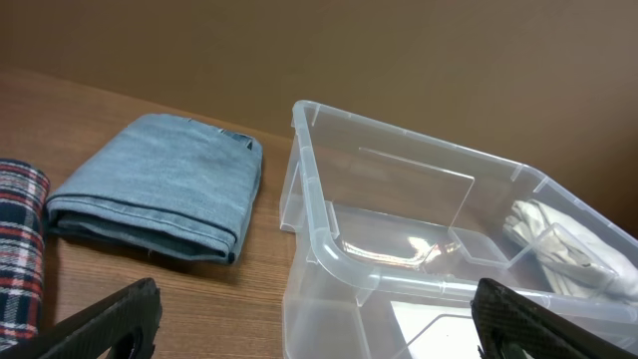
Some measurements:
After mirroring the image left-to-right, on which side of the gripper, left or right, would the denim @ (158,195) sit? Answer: Right.
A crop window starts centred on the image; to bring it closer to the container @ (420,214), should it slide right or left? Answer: Right.
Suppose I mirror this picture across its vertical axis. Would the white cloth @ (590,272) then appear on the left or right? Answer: Left.
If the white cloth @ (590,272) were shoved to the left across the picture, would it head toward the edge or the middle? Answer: The middle.
